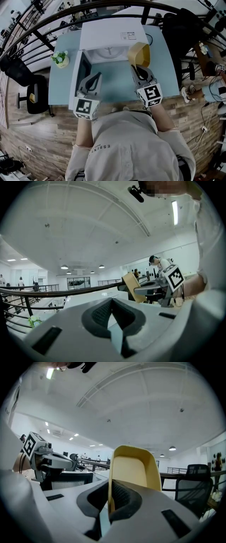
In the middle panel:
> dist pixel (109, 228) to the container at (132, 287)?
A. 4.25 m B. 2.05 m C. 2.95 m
C.
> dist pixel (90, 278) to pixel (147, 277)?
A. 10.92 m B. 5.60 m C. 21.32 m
B.
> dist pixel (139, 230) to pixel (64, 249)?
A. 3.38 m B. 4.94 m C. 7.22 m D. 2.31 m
B.
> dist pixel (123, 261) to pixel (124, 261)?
0.04 m
